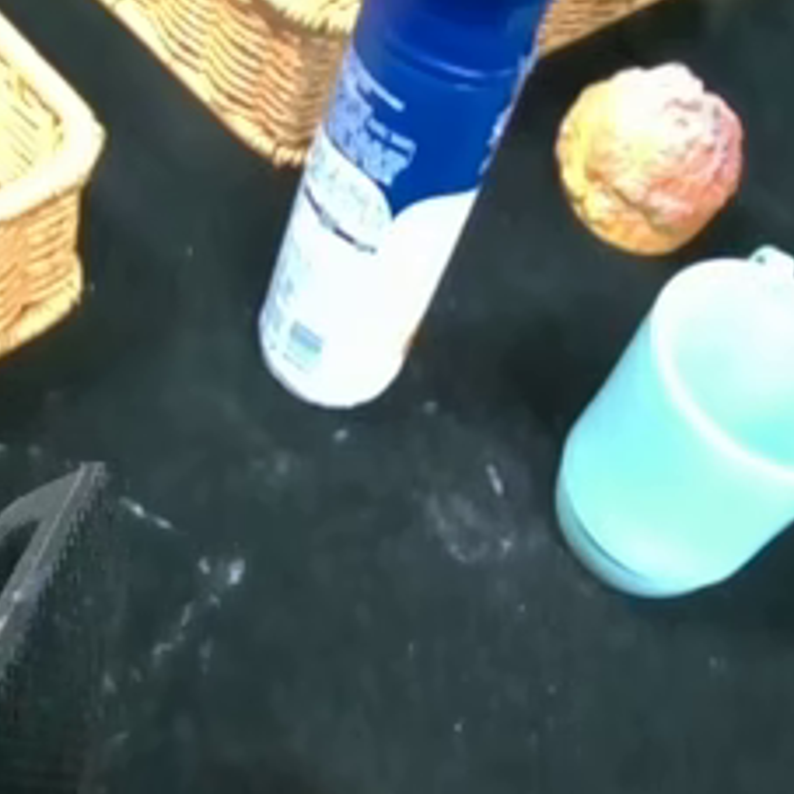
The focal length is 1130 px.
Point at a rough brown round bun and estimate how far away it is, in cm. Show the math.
Pixel: (652, 162)
Endpoints: (582, 92), (713, 223)
Size in pixels = √((713 − 582)² + (223 − 92)²) = 185 px
Actual size ≈ 7.7 cm
Distance from the camera = focal length × actual size ÷ size in pixels = 1130 × 7.7 ÷ 185 = 47.0 cm
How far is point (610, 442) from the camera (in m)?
0.36
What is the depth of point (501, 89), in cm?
28.2
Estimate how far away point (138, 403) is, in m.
0.37
